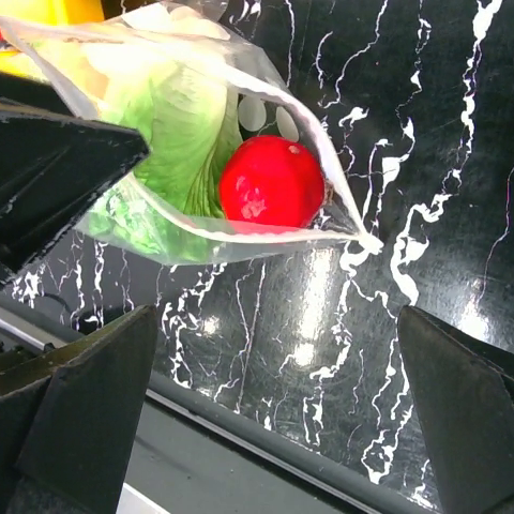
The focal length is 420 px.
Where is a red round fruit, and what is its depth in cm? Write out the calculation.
Location: (271, 181)
Endpoints: (223, 174), (325, 187)
Span in the image = sqrt((325 - 223)**2 + (187 - 174)**2) = 103 px
Actual span ~ 7.3 cm
Depth = focal length * actual span / span in the image = 420 * 7.3 / 103 = 29.8 cm
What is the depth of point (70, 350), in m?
0.102
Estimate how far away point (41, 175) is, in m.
0.156
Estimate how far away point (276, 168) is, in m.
0.279
